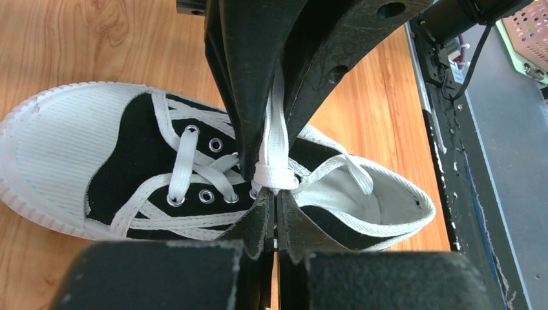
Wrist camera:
Find which of point 123,49 and point 17,163 lies farther from the camera. point 123,49
Find which of point 244,189 and point 530,141 lies farther from the camera. point 530,141
Find which of point 276,180 and point 287,23 lies farther from the camera. point 276,180
Guess how far point 459,210 is from the lens. Answer in metres. Digits only. 0.350
I'm wondering how far point 276,180 is from point 287,23. Answer in metres. Digits only. 0.064
